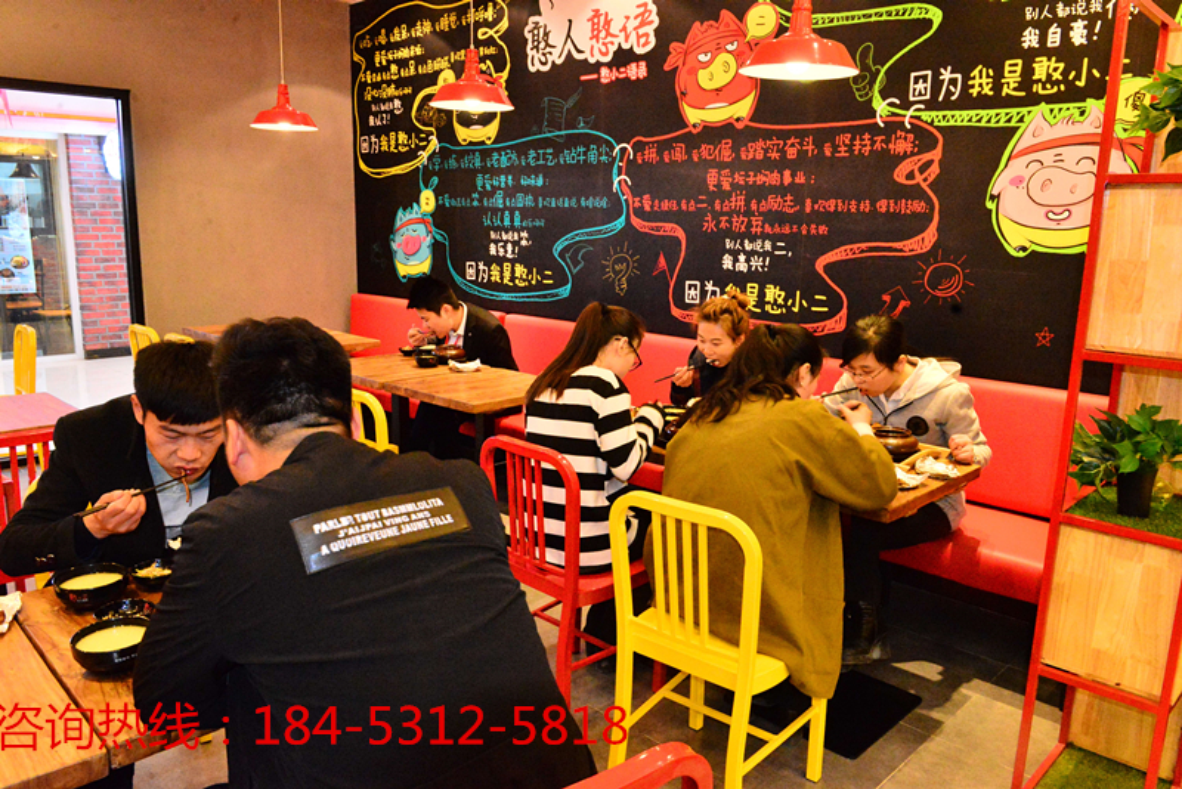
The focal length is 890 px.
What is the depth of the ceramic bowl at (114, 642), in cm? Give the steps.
Endpoints: (70, 643), (140, 643)
Actual span ≈ 10.9 cm
Span in pixels = 140 - 70 = 70 px
Depth = focal length · actual span / span in pixels = 890 · 10.9 / 70 = 138.6 cm
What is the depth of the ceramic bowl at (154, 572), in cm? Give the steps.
Endpoints: (131, 571), (172, 571)
Actual span ≈ 7.6 cm
Span in pixels = 172 - 131 = 41 px
Depth = focal length · actual span / span in pixels = 890 · 7.6 / 41 = 165.0 cm
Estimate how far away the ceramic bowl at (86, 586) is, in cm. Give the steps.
Endpoints: (56, 593), (128, 579)
Actual span ≈ 13.2 cm
Span in pixels = √((128 - 56)² + (593 - 579)²) = 73 px
Depth = focal length · actual span / span in pixels = 890 · 13.2 / 73 = 160.9 cm
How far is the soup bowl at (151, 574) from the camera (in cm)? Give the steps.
Endpoints: (131, 571), (172, 571)
Actual span ≈ 7.6 cm
Span in pixels = 172 - 131 = 41 px
Depth = focal length · actual span / span in pixels = 890 · 7.6 / 41 = 165.0 cm
